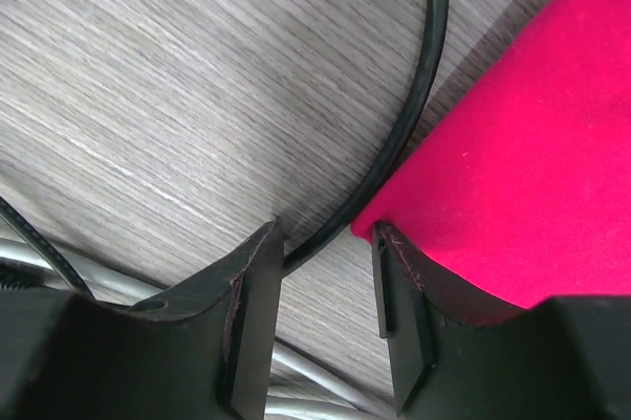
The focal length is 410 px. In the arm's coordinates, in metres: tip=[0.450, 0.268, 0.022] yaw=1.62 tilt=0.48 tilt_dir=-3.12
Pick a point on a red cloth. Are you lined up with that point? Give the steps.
Red cloth: at (537, 191)
Where the gripper would land: (329, 232)
Offset right in the picture ≈ 0.069 m
Offset up in the picture ≈ 0.020 m
Picture right, in the arm's axes = (cos(yaw), sin(yaw)) = (cos(1.62), sin(1.62)) = (-0.049, 0.999)
Picture up, in the arm's axes = (-sin(yaw), cos(yaw)) = (-0.999, -0.049)
Move = offset right × picture right + offset up × picture up = 0.069 × (-0.049, 0.999) + 0.020 × (-0.999, -0.049) = (-0.023, 0.068) m
Target = tip + move = (0.450, 0.268) + (-0.023, 0.068) = (0.427, 0.336) m
Length of the move = √((-0.023)² + 0.068²) = 0.072 m
Lined up (within 0.02 m)? 0.072 ≥ 0.02, so no
